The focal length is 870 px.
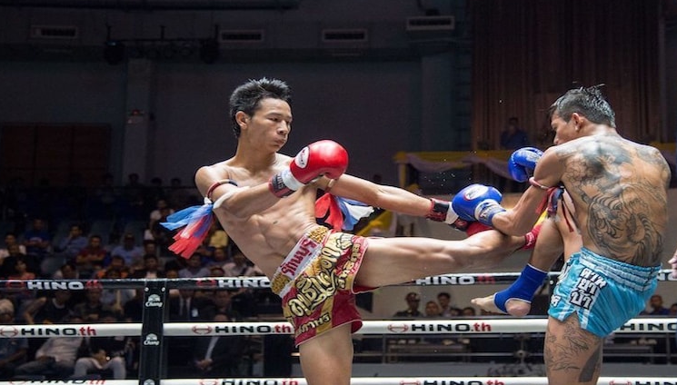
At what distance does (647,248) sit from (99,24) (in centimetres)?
1335

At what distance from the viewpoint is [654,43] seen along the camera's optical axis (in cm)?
1281

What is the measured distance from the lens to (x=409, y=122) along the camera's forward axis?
14.5 metres

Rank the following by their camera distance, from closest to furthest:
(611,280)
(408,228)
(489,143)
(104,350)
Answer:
(611,280) < (104,350) < (408,228) < (489,143)

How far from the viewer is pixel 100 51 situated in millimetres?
14580

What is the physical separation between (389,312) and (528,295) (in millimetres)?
6860

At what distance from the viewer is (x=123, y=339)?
7.20m

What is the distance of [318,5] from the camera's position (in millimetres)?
14644

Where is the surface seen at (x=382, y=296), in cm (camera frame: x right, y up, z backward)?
(50, -118, -988)

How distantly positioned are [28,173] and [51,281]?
12.3 meters

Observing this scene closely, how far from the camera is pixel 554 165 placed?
2.63 meters

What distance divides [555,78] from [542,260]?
34.8ft

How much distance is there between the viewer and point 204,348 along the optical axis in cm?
673

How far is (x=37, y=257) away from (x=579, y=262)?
27.0ft

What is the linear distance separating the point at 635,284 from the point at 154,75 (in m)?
13.1

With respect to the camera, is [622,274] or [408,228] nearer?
[622,274]

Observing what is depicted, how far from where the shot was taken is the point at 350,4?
14.6m

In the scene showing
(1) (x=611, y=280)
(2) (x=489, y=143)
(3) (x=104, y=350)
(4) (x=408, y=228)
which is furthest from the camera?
(2) (x=489, y=143)

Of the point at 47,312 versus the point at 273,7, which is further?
the point at 273,7

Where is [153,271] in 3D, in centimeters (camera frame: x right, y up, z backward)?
(-181, -77, -863)

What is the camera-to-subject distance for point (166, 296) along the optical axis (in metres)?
3.47

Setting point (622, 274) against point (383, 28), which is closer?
point (622, 274)

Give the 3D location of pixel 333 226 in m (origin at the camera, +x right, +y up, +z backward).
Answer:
(-0.02, -0.13, -3.29)
